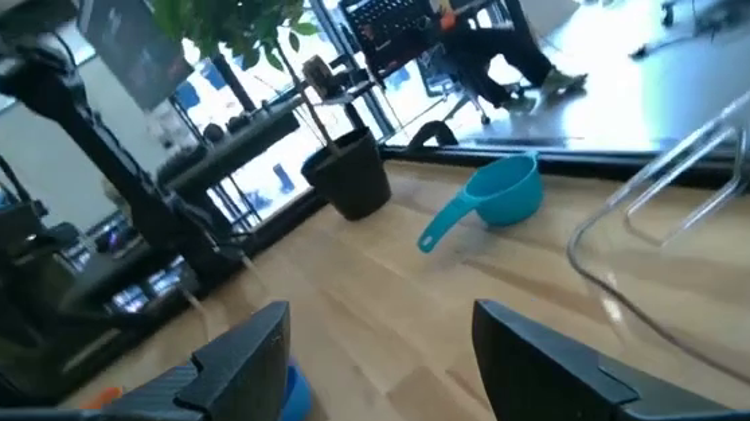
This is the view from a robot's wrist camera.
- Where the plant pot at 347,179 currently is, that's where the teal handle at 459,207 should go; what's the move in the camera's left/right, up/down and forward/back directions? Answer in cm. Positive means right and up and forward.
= -10.5, 5.4, 18.7
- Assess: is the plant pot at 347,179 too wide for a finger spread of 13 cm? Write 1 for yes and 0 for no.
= 0
